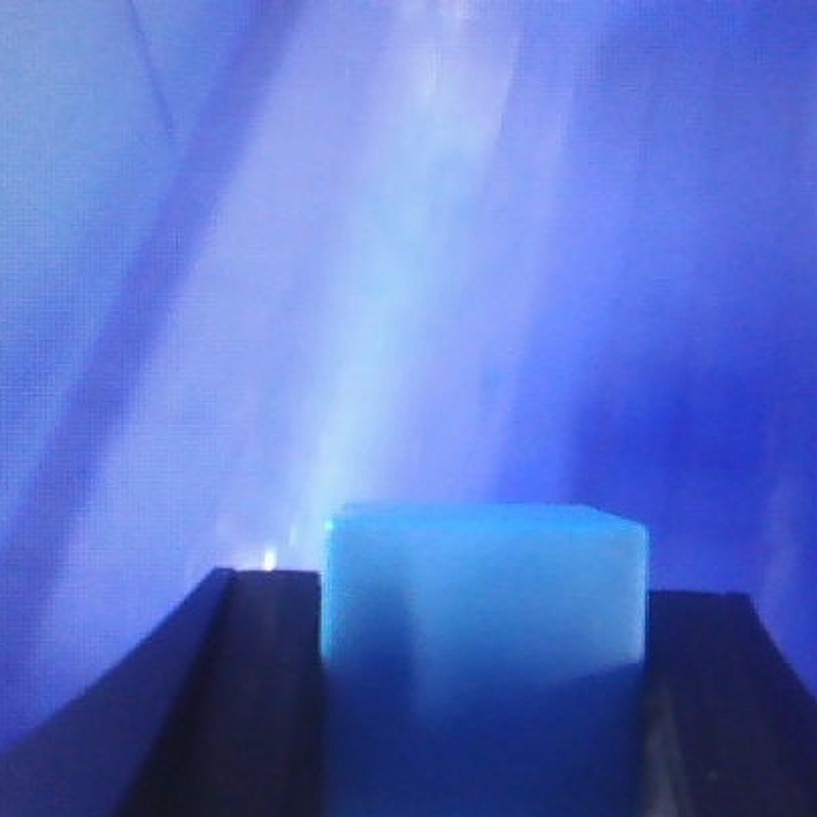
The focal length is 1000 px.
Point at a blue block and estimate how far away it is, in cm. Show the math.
Location: (486, 625)
Endpoints: (328, 675), (640, 675)
Size in pixels = 640 - 328 = 312 px
Real size ~ 3.2 cm
Depth = focal length * real size / size in pixels = 1000 * 3.2 / 312 = 10.3 cm
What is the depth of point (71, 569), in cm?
32.9
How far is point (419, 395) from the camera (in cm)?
37.0
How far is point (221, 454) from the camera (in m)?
0.353
